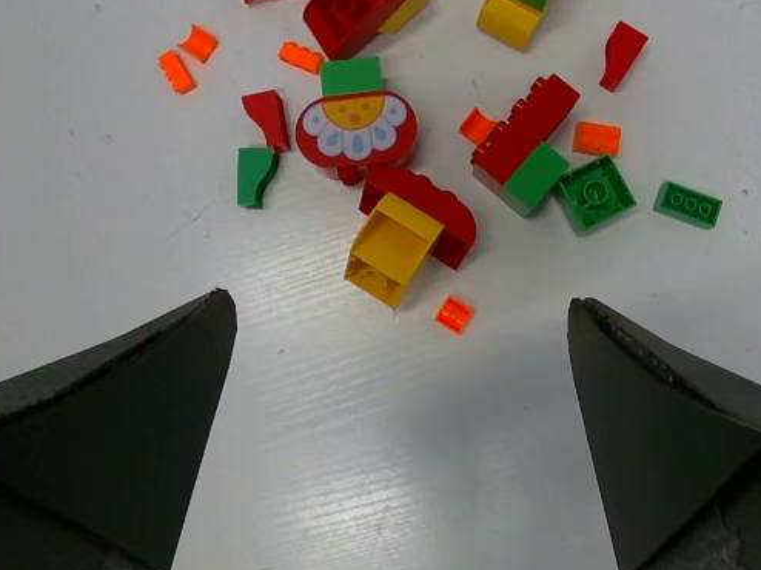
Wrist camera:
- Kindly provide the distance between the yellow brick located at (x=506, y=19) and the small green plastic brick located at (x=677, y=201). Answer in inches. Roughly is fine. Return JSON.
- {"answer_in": 5}
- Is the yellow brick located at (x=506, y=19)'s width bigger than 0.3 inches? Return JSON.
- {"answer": true}
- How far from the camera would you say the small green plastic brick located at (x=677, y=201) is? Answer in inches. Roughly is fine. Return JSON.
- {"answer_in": 13}
